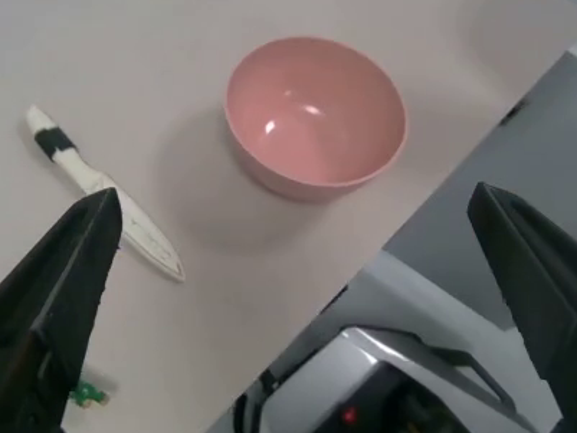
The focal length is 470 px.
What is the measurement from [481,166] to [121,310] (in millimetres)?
682

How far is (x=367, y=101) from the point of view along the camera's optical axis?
0.425 metres

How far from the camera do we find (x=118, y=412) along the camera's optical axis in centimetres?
31.6

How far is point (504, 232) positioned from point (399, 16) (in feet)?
1.716

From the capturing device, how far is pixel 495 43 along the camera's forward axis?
576 millimetres

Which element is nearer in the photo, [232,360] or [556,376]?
[556,376]

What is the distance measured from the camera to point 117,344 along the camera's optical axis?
33.5cm

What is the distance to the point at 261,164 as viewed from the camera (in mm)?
352

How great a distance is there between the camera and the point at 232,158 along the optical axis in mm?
426

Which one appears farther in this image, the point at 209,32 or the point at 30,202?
the point at 209,32

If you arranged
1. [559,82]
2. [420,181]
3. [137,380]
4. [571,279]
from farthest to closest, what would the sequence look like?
[559,82] → [420,181] → [137,380] → [571,279]

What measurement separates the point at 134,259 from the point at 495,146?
0.635 m

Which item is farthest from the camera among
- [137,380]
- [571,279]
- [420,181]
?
[420,181]

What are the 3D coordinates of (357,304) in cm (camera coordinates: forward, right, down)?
(118.0, 16.9, 21.9)

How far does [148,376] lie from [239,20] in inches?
14.91

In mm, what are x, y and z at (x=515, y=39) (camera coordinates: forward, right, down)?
(589, 276, -216)

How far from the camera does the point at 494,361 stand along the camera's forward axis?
3.918ft

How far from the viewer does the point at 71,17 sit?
0.469 meters

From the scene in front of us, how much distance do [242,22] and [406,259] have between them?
0.793 metres

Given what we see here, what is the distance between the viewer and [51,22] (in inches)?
18.16

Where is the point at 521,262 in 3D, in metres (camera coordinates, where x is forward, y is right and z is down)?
(0.103, 0.050, 0.010)

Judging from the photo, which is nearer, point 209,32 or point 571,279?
point 571,279

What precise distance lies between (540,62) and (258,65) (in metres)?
0.374
